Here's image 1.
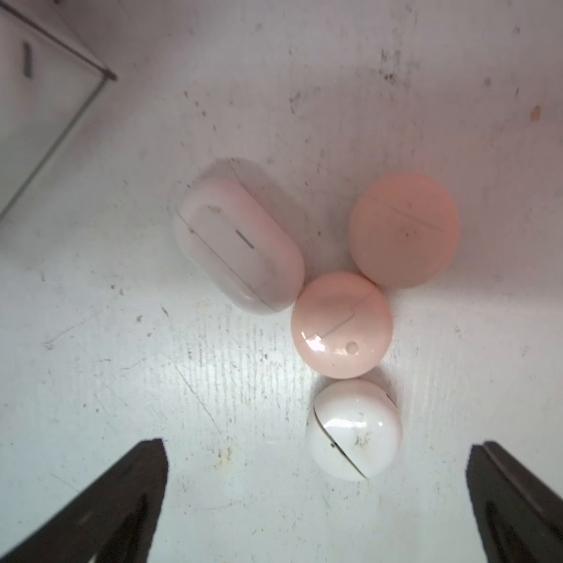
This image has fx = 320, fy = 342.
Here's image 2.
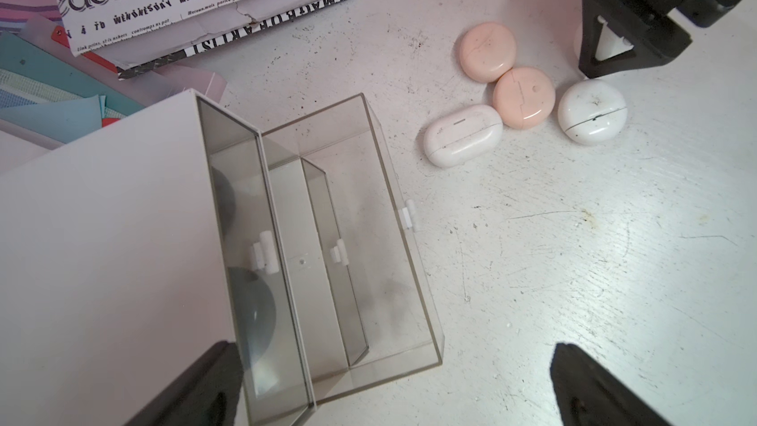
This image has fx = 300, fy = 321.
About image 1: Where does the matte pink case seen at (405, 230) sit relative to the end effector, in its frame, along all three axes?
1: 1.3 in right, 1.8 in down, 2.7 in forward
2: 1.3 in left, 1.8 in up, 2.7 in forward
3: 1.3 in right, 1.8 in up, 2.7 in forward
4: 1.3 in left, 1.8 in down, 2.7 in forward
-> 3
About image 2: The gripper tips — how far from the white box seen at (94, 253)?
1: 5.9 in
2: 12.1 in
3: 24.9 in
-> 1
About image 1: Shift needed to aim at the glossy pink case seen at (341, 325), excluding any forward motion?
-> 0.3 in right, 0.2 in up
